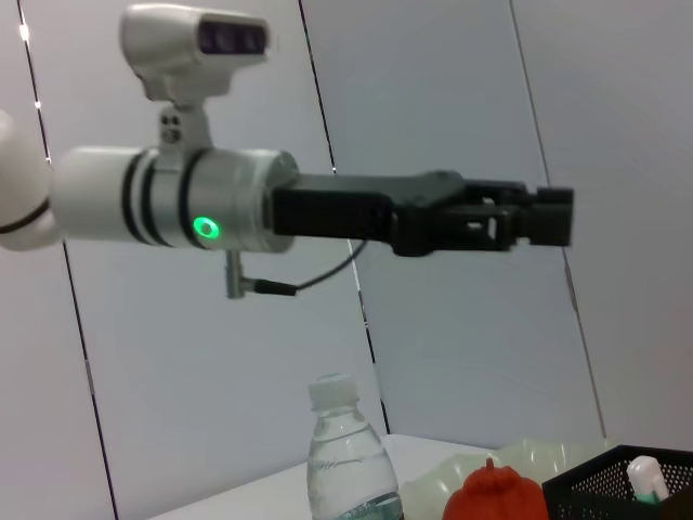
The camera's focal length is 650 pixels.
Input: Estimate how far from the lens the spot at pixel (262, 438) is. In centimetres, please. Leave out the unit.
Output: 93.5
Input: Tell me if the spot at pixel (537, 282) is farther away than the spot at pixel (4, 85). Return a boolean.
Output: false
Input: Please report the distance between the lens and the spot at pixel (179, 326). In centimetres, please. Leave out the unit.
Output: 90.1
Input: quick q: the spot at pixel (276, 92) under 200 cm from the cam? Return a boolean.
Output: true
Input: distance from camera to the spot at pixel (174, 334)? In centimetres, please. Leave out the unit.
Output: 89.8
